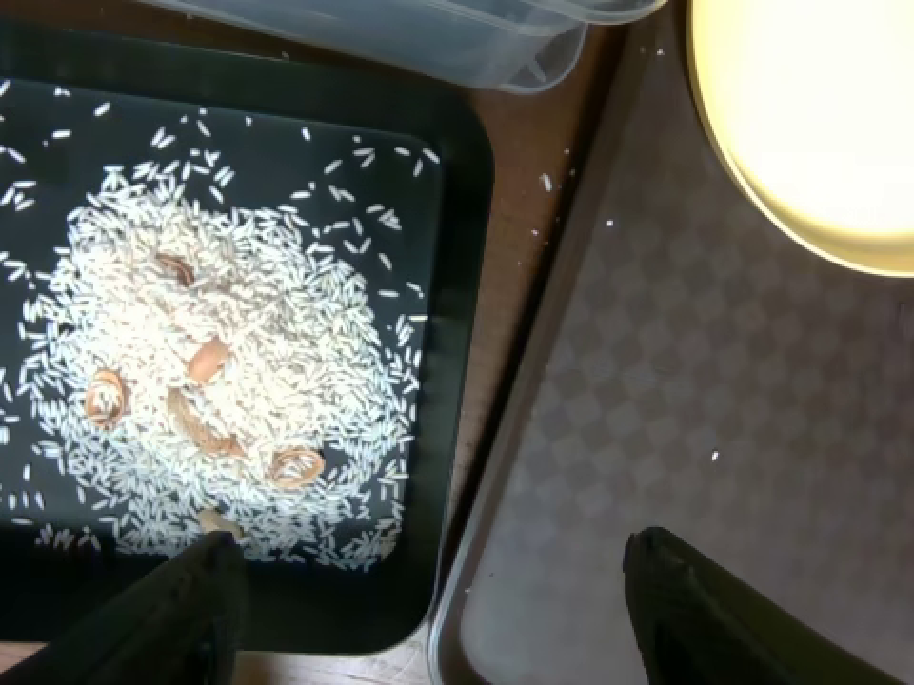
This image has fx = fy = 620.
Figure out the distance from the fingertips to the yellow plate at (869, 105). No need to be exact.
Around 25 centimetres, I'd say.
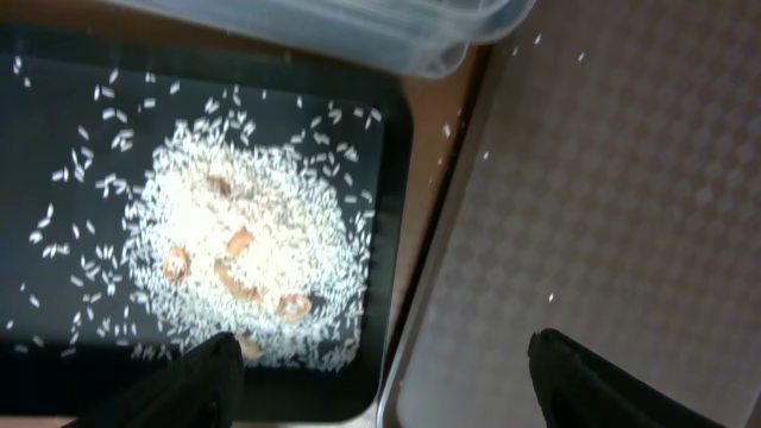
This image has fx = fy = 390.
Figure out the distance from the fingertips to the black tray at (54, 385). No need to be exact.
Around 23 centimetres, I'd say.
